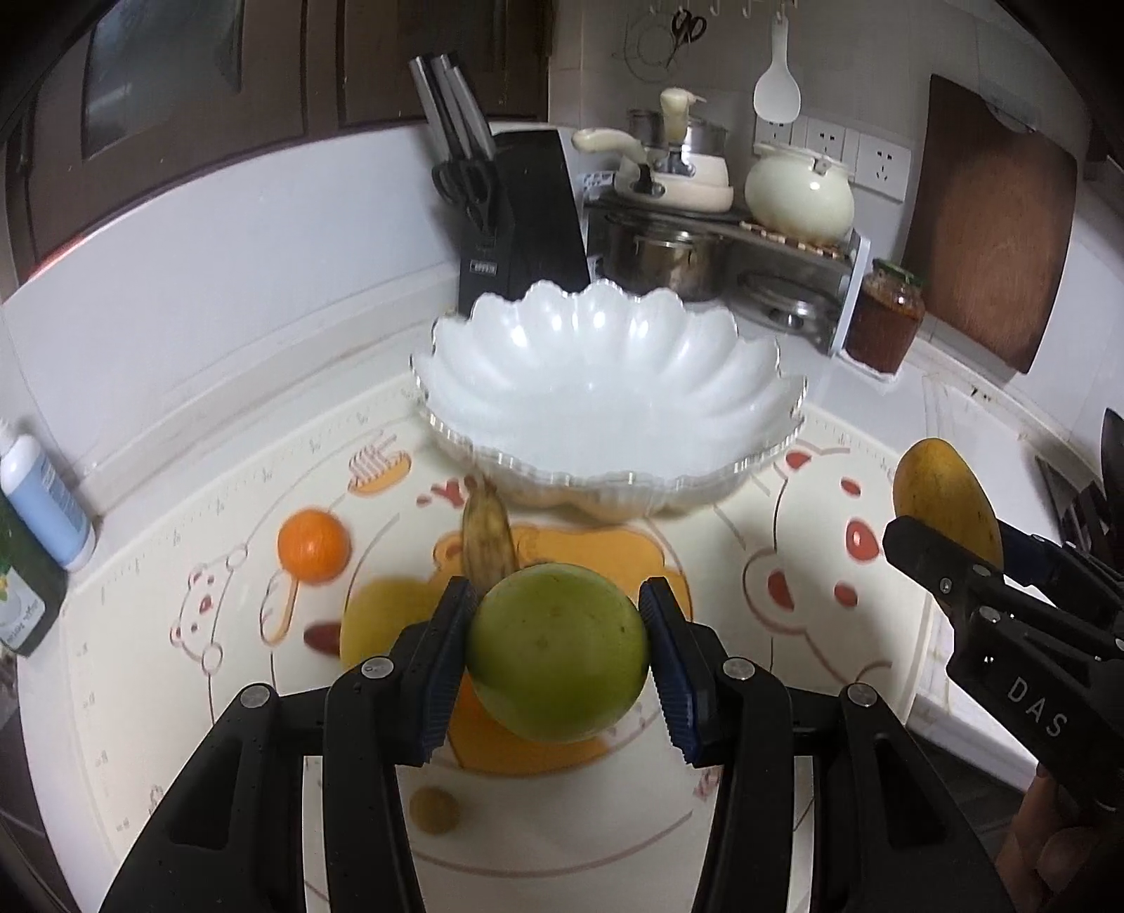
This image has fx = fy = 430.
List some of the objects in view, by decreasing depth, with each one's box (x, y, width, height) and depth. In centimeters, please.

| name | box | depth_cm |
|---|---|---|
| black knife block | [457, 129, 133, 188] | 43.0 |
| glass jar | [844, 259, 81, 116] | 39.5 |
| cream ceramic pot | [745, 143, 109, 101] | 38.7 |
| white scalloped bowl | [411, 280, 395, 241] | 36.3 |
| brown banana | [462, 480, 57, 118] | 22.0 |
| yellow fruit | [339, 577, 104, 92] | 16.4 |

